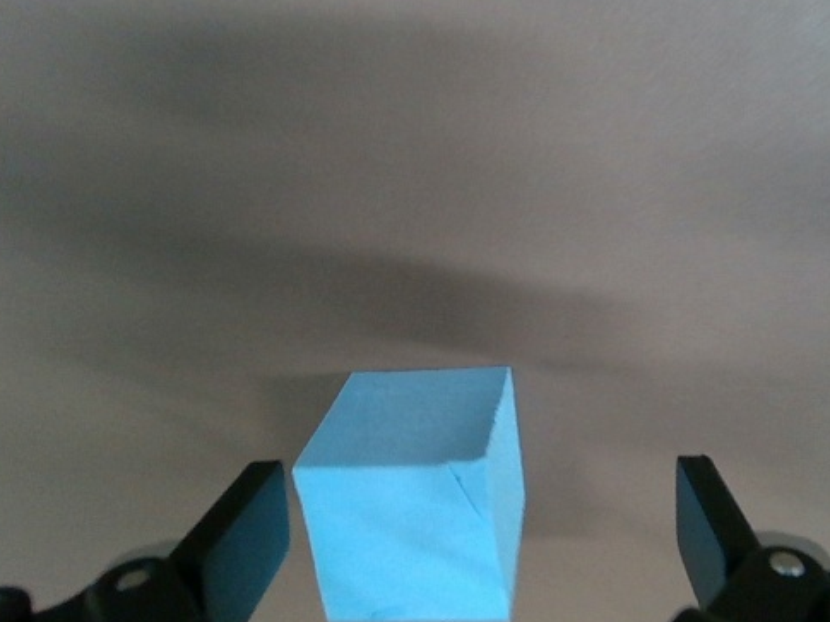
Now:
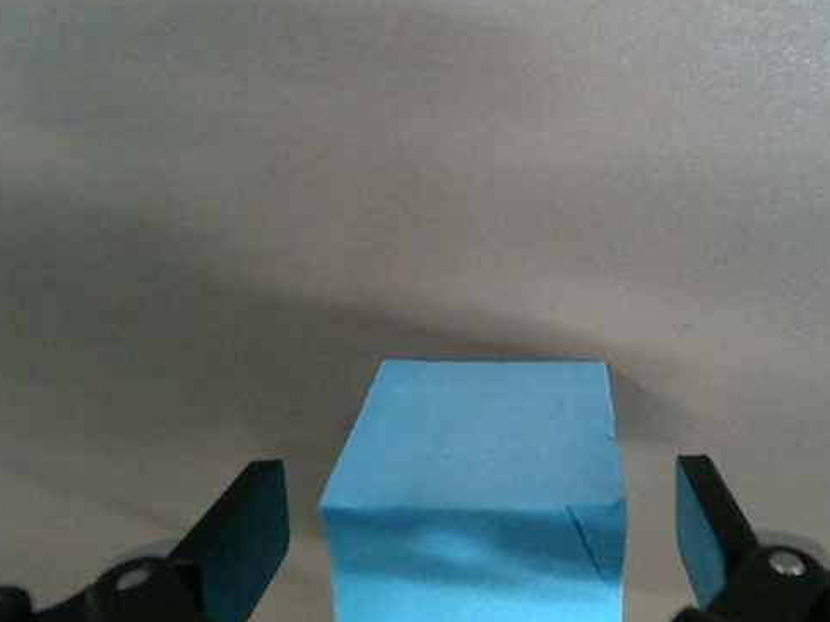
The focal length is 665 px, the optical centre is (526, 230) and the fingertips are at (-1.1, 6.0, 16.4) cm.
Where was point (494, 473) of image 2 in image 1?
[407, 447]
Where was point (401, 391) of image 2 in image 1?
[359, 394]
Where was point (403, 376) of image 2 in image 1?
[363, 383]
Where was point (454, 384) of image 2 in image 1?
[397, 387]
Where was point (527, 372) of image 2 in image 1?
[452, 376]
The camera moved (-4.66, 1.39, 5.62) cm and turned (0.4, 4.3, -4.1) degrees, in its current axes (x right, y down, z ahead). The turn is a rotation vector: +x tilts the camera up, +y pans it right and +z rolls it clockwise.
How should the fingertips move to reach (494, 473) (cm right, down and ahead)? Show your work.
Same point in image 1: (407, 447)
Lens distortion: small
Corrected for the turn = (407, 447) rotated by (-0.4, -4.3, 4.1) degrees = (339, 445)
Parallax in x = 339 − 494 = -155 px
Pixels from centre = 339 − 526 = -187 px
Depth = (focal length × move right − pixels from centre × move ahead) ÷ parallax = (665 × (-4.66) − (-187) × 5.62) ÷ (-155) = (-3098.9 − (-1050.94)) ÷ (-155) = -2047.96 ÷ (-155) = 13.2 cm
Right of the camera = (x − centre x) × depth ÷ focal length = (494 − 526) × 13.2 ÷ 665 = -0.6 cm
Down from the camera = (y − centre y) × depth ÷ focal length = (473 − 230) × 13.2 ÷ 665 = 4.8 cm
From the fingertips = (right, down, depth) − fingertips = (-0.6, 4.8, 13.2) − (-1.1, 6.0, 16.4) = (0.5, -1.2, -3.2) cm
Is that point where the fingertips would close? maybe
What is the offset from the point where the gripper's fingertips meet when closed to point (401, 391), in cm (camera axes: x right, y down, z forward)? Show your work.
Same point in image 1: (359, 394)
Lens distortion: small
Corrected for the turn = (359, 394) rotated by (-0.4, -4.3, 4.1) degrees = (293, 388)
Parallax in x = 293 − 401 = -108 px
Pixels from centre = 293 − 526 = -233 px
Depth = (focal length × move right − pixels from centre × move ahead) ÷ parallax = (665 × (-4.66) − (-233) × 5.62) ÷ (-108) = (-3098.9 − (-1309.46)) ÷ (-108) = -1789.44 ÷ (-108) = 16.6 cm
Right of the camera = (x − centre x) × depth ÷ focal length = (401 − 526) × 16.6 ÷ 665 = -3.1 cm
Down from the camera = (y − centre y) × depth ÷ focal length = (391 − 230) × 16.6 ÷ 665 = 4.0 cm
From the fingertips = (right, down, depth) − fingertips = (-3.1, 4.0, 16.6) − (-1.1, 6.0, 16.4) = (-2.0, -2.0, 0.2) cm
Is that point where the fingertips would close? no
